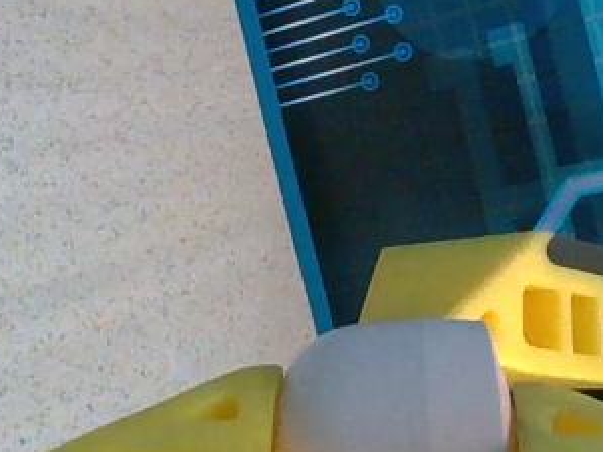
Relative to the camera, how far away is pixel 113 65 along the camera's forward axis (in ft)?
1.787

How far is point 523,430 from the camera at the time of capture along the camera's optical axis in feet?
0.257

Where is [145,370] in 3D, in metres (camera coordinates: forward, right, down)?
(0.522, -0.097, 0.090)

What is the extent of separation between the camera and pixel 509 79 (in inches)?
26.47

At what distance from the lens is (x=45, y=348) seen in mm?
453

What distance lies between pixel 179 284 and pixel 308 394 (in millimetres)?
495

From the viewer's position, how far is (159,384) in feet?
1.742

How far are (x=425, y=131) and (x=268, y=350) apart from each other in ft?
0.787

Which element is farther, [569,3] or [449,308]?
[569,3]

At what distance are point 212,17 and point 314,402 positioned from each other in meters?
0.628

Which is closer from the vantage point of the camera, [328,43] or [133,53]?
[133,53]

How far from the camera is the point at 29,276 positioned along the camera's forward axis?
0.450 meters

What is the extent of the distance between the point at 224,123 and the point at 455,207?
0.223m

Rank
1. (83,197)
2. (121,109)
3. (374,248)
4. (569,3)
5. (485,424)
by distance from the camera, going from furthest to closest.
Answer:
(374,248) > (569,3) > (121,109) > (83,197) > (485,424)

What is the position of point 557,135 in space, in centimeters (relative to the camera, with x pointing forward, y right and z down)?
(66.3, 22.4, -7.9)

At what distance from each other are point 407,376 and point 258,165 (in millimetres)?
622

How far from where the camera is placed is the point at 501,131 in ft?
2.243

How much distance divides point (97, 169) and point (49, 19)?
0.325ft

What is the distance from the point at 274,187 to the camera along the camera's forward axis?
71.4 centimetres

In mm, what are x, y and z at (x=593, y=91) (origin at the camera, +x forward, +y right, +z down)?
(644, 252, -115)

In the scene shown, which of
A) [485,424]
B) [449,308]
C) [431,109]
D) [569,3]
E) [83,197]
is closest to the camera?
[485,424]

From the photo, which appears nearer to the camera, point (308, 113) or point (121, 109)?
point (121, 109)

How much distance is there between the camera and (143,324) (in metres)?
0.527
